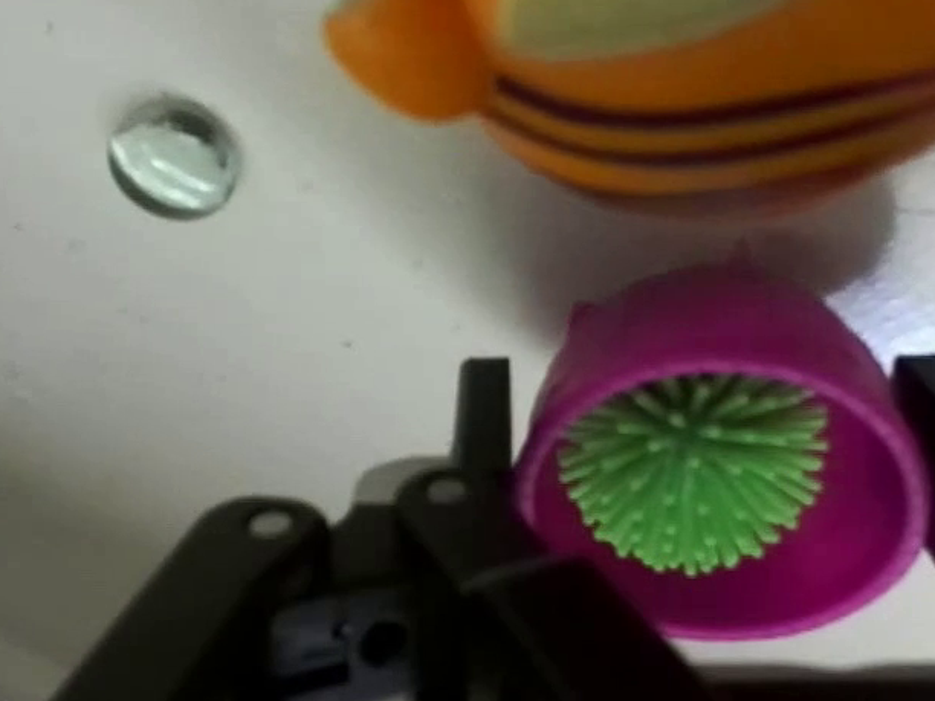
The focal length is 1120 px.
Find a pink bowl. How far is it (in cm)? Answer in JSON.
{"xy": [711, 318], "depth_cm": 15.0}
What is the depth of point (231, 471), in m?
0.22
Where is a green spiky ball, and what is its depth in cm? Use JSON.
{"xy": [689, 458], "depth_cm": 15.6}
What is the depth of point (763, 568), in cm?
16.6
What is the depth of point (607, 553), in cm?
16.9
